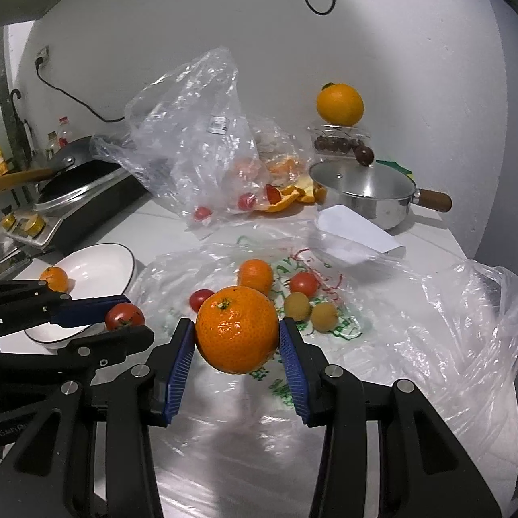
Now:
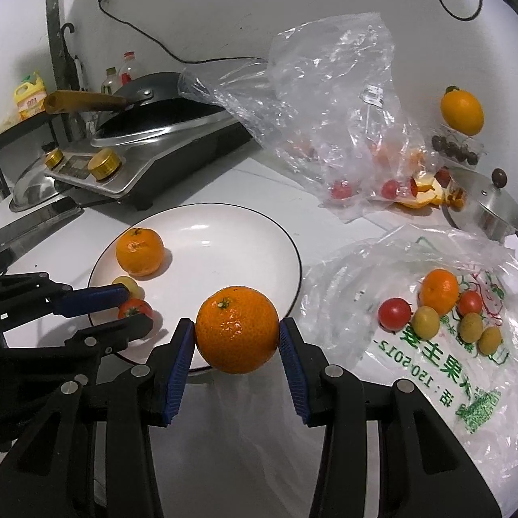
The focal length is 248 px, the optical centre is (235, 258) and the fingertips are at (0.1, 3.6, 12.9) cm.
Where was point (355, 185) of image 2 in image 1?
[210, 206]
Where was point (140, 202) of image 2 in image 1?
[65, 250]
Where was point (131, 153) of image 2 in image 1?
[53, 214]
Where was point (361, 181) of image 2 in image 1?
[213, 201]
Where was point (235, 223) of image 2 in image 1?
[104, 258]
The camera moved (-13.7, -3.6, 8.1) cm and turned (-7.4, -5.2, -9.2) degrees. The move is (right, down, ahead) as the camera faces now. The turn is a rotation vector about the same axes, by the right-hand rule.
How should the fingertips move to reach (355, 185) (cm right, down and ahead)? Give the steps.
Same point in image 1: (210, 206)
Lens distortion: too large to triangulate
Depth by eye: about 27.1 cm
Right of the camera: about 14.8 cm
Down from the camera: about -9.0 cm
From the fingertips = (right, down, depth) - fingertips = (14.8, -9.0, 27.1) - (0.1, 3.6, 12.9) = (14.7, -12.6, 14.2) cm
Would closing now pinch that exact spot? no
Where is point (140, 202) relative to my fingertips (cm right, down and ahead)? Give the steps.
Same point in image 1: (65, 250)
Lens distortion: too large to triangulate
Depth by eye: about 30.4 cm
Right of the camera: about -12.6 cm
Down from the camera: about -7.5 cm
From the fingertips = (right, down, depth) - fingertips = (-12.6, -7.5, 30.4) - (0.1, 3.6, 12.9) = (-12.7, -11.1, 17.5) cm
Would closing now pinch that exact spot? no
